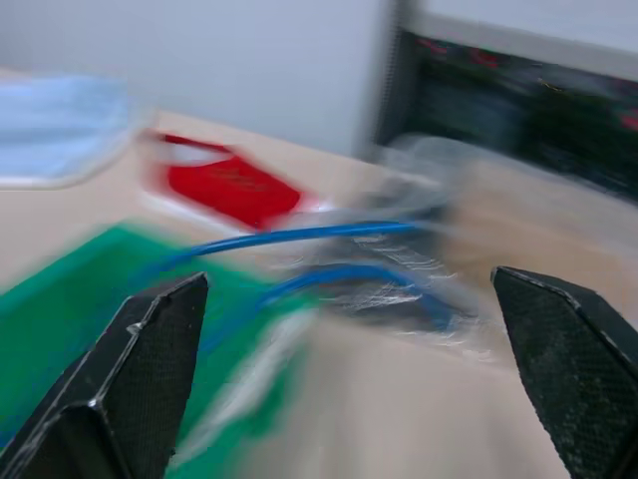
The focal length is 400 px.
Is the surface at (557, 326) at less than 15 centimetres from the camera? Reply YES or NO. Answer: YES.
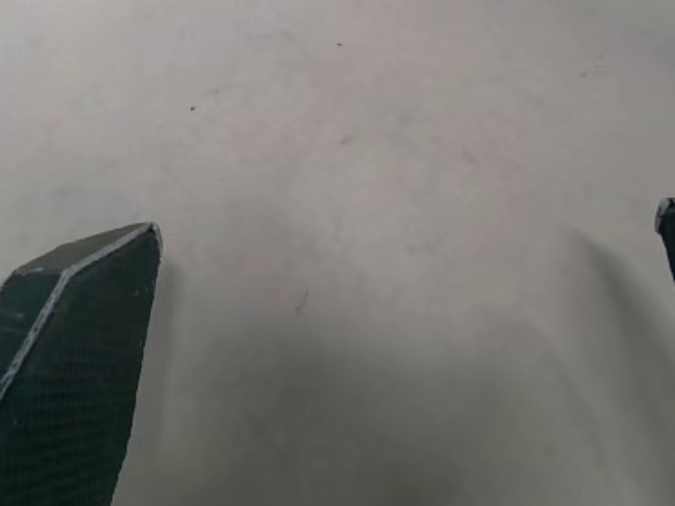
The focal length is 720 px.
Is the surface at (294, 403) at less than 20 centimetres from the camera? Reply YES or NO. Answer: YES.
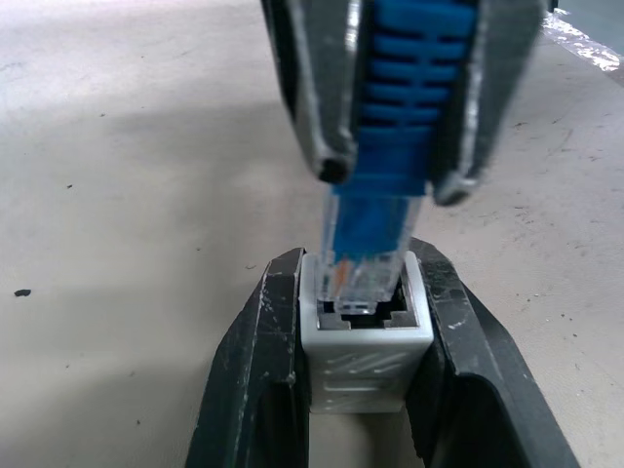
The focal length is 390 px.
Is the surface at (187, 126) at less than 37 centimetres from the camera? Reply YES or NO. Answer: YES.
